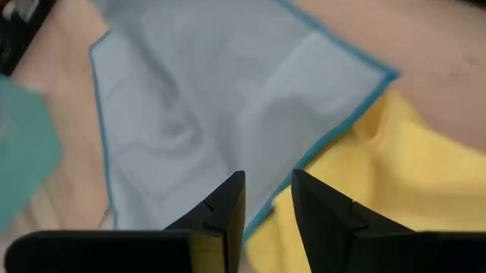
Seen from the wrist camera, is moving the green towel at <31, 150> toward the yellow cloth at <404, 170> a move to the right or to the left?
right
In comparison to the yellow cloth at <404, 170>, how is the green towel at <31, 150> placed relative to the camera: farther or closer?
farther
